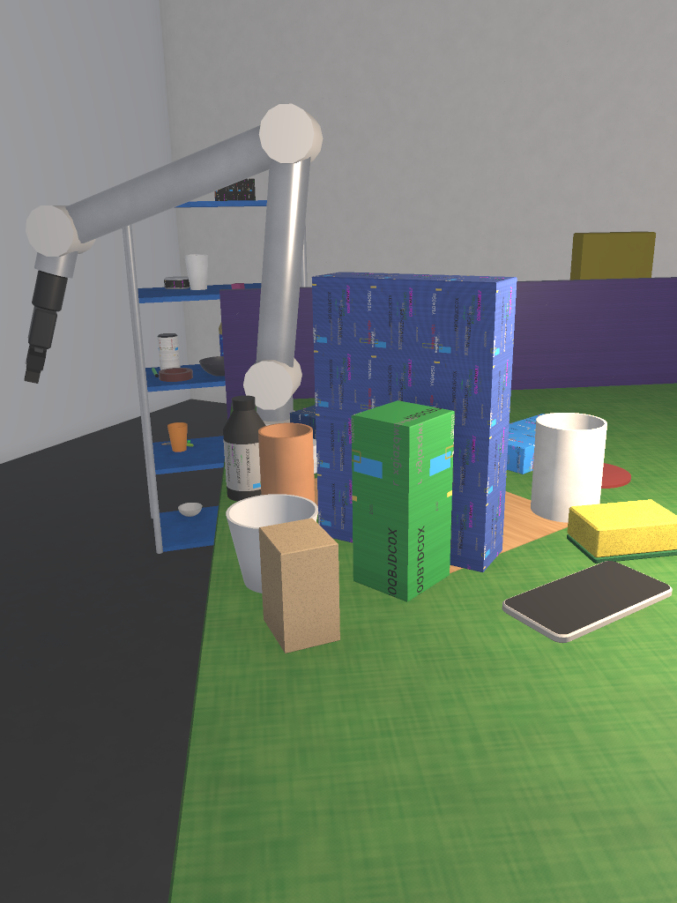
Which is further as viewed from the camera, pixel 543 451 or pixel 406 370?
pixel 543 451

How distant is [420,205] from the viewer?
3520mm

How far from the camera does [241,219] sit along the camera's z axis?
400.6cm

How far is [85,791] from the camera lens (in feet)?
4.817

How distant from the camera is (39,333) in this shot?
1236 millimetres

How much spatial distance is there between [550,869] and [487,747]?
10.4 centimetres

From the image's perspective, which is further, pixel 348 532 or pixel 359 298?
pixel 348 532

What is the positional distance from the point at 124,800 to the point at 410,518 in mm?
1068

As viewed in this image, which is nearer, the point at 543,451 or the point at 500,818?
the point at 500,818

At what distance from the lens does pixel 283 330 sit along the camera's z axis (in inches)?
46.40

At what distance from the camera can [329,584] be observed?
0.643 m

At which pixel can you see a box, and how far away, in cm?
(402,497), 69.8 cm

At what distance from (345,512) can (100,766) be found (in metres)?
1.016

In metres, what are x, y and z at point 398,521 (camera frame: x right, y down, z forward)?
(0.056, 0.066, 0.709)

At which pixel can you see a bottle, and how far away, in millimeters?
(242,449), 961 millimeters

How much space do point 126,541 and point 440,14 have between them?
8.392 ft

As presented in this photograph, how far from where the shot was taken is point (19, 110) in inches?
128.12

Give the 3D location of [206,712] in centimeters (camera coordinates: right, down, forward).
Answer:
(-10.0, 19.7, 57.2)

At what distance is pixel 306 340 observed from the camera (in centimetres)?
148.0
